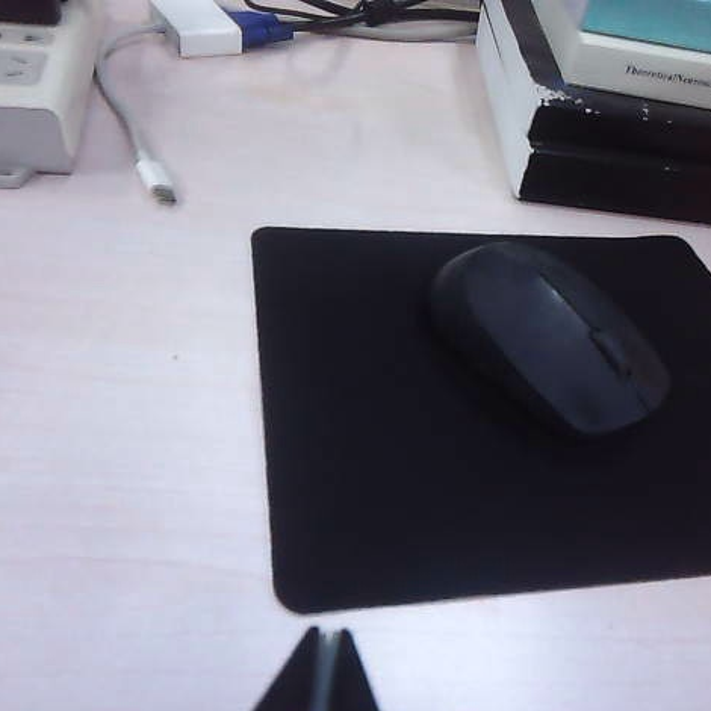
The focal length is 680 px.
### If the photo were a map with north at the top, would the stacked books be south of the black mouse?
no

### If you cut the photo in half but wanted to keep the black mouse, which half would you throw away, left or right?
left

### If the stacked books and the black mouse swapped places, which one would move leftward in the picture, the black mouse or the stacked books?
the stacked books

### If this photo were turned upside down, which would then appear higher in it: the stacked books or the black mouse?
the black mouse

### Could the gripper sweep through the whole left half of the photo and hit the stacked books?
no

